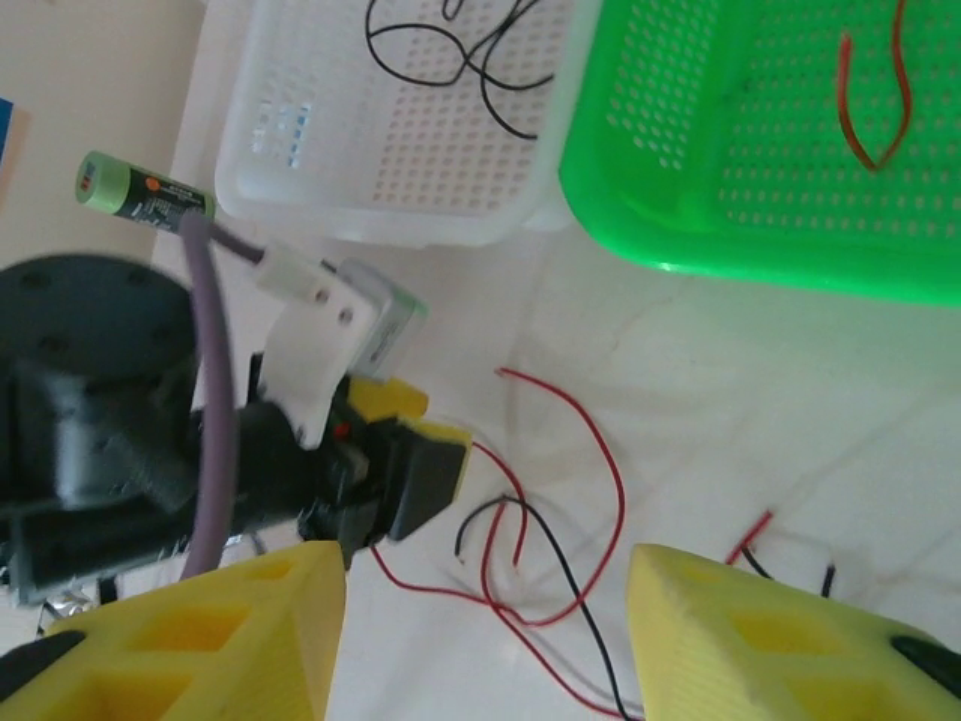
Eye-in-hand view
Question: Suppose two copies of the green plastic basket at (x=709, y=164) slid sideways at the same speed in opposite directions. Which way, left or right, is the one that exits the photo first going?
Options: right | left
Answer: right

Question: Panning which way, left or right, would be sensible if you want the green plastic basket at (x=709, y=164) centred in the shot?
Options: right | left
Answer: right

